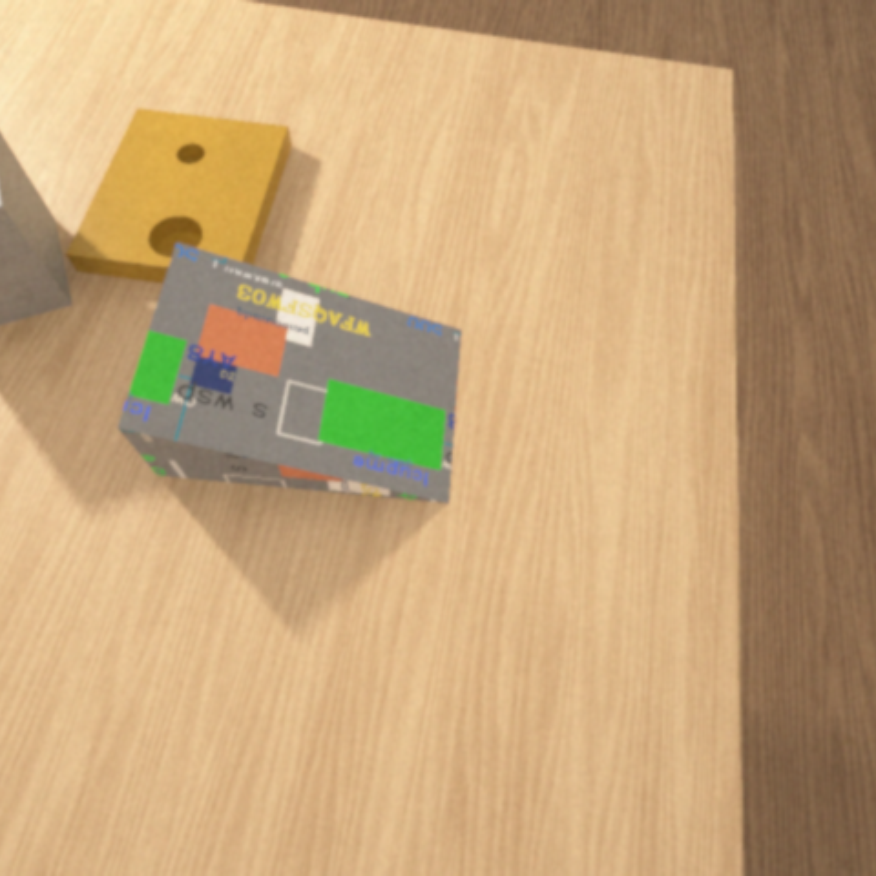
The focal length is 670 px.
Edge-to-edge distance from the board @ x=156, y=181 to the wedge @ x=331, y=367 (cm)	1
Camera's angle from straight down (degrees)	26
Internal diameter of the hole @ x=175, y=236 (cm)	3
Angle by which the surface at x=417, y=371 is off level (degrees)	20
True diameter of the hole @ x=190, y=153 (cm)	2
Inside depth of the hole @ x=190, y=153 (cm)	1
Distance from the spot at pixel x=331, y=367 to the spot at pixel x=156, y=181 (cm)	18
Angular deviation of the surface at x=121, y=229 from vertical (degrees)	90
